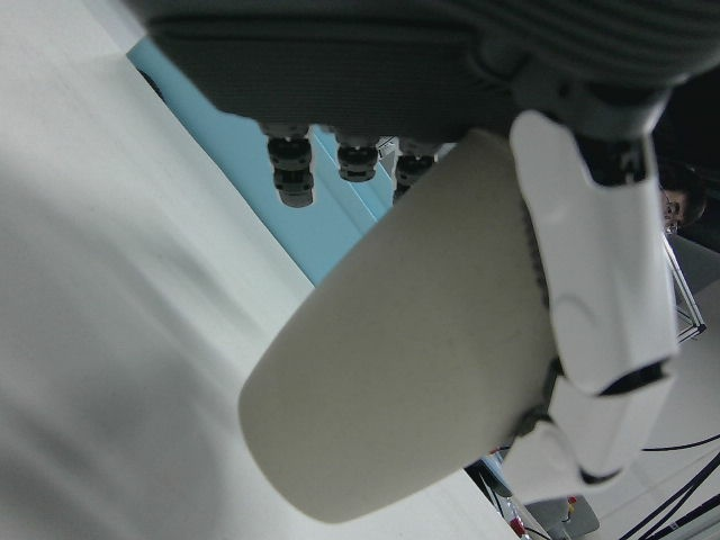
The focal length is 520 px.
> Locate the cup with one point.
(405, 372)
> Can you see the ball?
no
